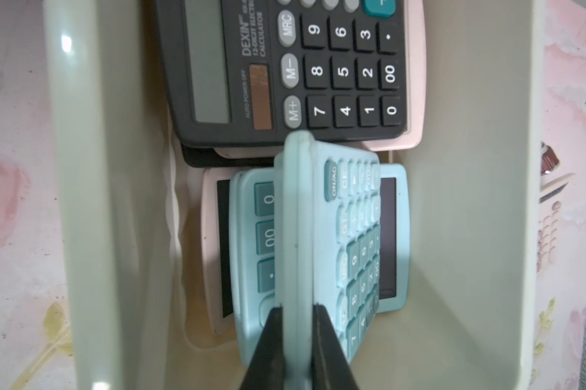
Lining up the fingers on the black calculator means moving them 1 cm to the left and 9 cm up.
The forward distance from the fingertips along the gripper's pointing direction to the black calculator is 9 cm.
